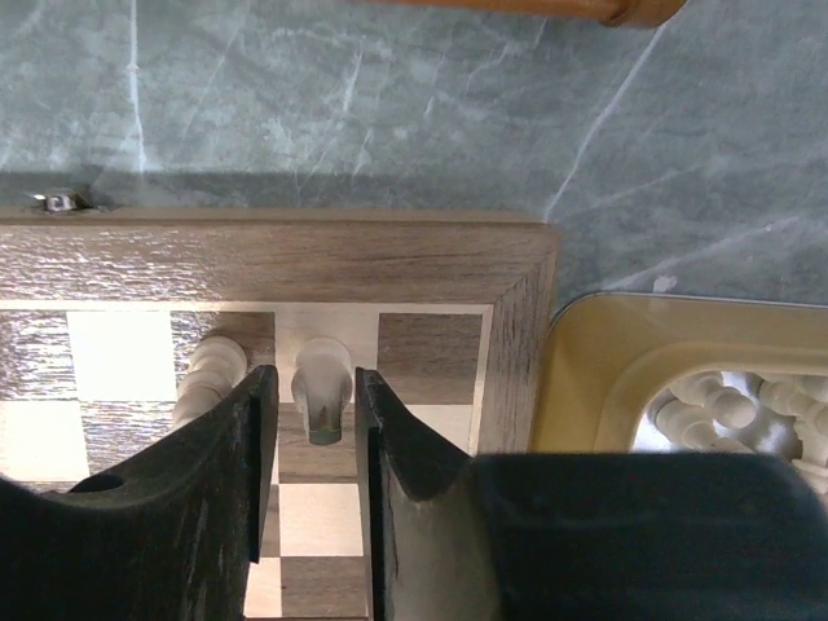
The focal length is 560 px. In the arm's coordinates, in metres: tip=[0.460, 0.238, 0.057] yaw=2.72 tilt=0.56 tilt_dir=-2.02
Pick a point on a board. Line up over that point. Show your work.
Board: at (141, 259)
Spot straight below the gripper: (315, 377)
Gap right in the image ≈ -0.051 m
Gap up in the image ≈ 0.028 m
Image right, in the arm's axes = (cos(yaw), sin(yaw)) = (cos(2.72), sin(2.72)) = (-0.912, 0.409)
Image up, in the arm's axes = (-sin(yaw), cos(yaw)) = (-0.409, -0.912)
Move = gap right × image right + gap up × image up = -0.051 × (-0.912, 0.409) + 0.028 × (-0.409, -0.912) = (0.035, -0.046) m
Goal = tip + move = (0.460, 0.238) + (0.035, -0.046) = (0.495, 0.192) m
Length of the move = √(0.035² + (-0.046)²) = 0.058 m
Lined up already (within 0.02 m)? 0.058 ≥ 0.02, so no
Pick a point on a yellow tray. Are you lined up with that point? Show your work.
Yellow tray: at (607, 351)
Spot straight below the gripper: (315, 377)
Gap right in the image ≈ 0.084 m
Gap up in the image ≈ 0.001 m
Image right, in the arm's axes = (cos(yaw), sin(yaw)) = (cos(2.72), sin(2.72)) = (-0.912, 0.409)
Image up, in the arm's axes = (-sin(yaw), cos(yaw)) = (-0.409, -0.912)
Move = gap right × image right + gap up × image up = 0.084 × (-0.912, 0.409) + 0.001 × (-0.409, -0.912) = (-0.077, 0.033) m
Goal = tip + move = (0.460, 0.238) + (-0.077, 0.033) = (0.383, 0.271) m
Length of the move = √((-0.077)² + 0.033²) = 0.084 m
Lined up (within 0.02 m)? 0.084 ≥ 0.02, so no
